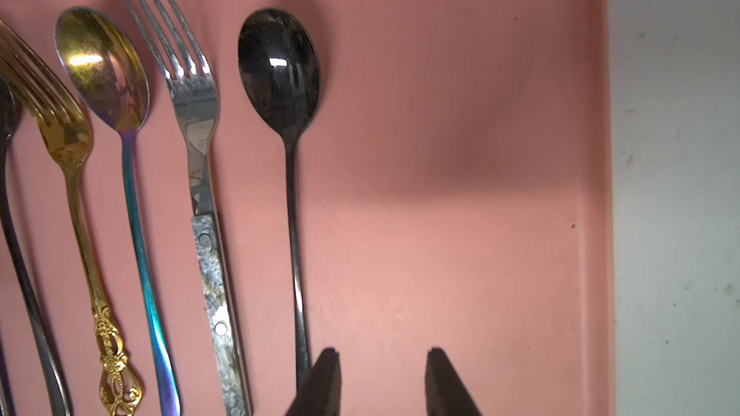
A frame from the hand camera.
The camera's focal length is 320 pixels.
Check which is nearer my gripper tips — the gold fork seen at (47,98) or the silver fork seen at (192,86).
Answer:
The silver fork
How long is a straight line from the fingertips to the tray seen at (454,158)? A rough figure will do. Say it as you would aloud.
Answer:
One hundred four millimetres
